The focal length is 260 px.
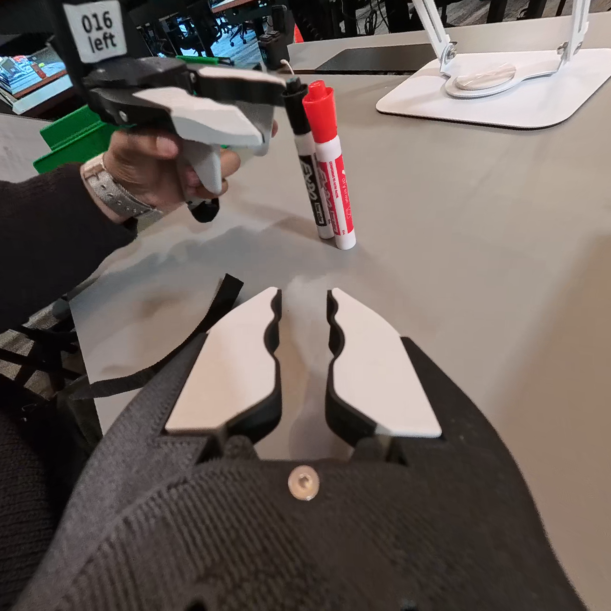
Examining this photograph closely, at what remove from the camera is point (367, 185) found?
280 mm

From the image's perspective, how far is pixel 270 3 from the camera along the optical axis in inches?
76.35

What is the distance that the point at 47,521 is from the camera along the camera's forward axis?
0.661 ft

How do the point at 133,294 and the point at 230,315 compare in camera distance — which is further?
the point at 133,294

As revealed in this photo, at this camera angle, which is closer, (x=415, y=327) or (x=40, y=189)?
(x=415, y=327)

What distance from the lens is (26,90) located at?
96.93 inches

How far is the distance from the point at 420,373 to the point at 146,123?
0.728ft

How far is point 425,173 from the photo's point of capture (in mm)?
264

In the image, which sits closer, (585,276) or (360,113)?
(585,276)

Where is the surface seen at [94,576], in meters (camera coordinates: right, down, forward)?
(-0.032, 0.041, 0.039)

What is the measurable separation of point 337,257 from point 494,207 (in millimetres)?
137

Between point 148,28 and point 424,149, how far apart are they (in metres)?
1.682

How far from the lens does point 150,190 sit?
24.2 centimetres

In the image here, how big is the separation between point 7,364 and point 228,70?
2.083 meters

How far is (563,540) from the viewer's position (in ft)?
0.356

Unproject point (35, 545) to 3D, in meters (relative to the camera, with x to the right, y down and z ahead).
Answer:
(-0.196, 0.174, 0.186)

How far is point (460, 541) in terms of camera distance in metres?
0.043

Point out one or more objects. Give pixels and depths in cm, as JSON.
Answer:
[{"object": "red marker", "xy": [332, 172], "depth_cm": 17.7}, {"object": "black marker", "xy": [309, 165], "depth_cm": 18.8}]
